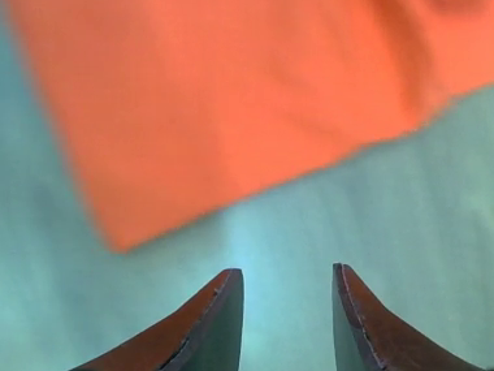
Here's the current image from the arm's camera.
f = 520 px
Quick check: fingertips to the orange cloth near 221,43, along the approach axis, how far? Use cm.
about 12.9 cm
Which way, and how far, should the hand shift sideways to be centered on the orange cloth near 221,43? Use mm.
32 mm left
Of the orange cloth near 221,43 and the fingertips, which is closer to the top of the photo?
the orange cloth near 221,43
